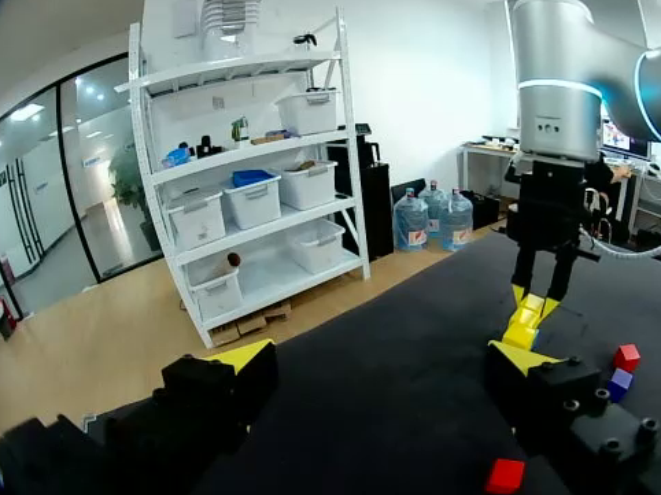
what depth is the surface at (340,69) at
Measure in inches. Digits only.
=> 52.8
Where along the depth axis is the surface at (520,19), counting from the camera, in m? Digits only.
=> 0.181
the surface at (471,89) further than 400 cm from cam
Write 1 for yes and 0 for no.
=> 0
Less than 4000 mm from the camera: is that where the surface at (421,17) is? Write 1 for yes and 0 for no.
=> 1
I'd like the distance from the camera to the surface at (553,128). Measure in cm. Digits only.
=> 19.4
